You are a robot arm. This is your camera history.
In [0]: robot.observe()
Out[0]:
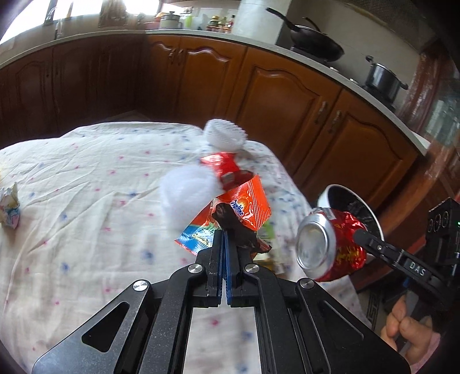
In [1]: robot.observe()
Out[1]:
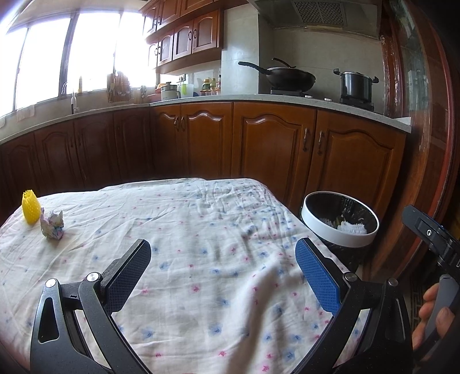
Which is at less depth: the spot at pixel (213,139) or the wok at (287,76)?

wok at (287,76)

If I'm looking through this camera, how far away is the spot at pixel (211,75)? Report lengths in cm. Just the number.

149.7

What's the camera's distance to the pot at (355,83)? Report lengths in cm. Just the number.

60.5

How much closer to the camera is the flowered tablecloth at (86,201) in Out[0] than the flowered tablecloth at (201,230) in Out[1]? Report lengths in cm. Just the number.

12.2

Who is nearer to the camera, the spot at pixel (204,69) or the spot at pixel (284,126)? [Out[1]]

spot at pixel (284,126)

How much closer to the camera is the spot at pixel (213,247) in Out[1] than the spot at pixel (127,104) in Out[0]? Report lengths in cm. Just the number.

90.4

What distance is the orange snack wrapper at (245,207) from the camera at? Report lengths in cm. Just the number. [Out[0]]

13.6

